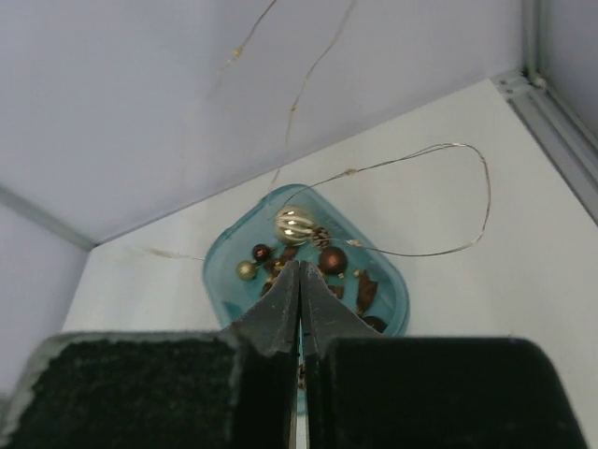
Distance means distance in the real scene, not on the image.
Kindly provide the distance between the spot at column 42, row 227 and the spot at column 337, row 18.
Answer: 92.5 centimeters
Which is at less depth: the spot at column 161, row 165 or the spot at column 124, row 25?
Answer: the spot at column 124, row 25
camera to the spot at column 64, row 407 distance pls
Answer: 3.1 centimeters
What is the range offset of the spot at column 42, row 227 behind the spot at column 376, row 182?
Answer: 29.4 centimeters
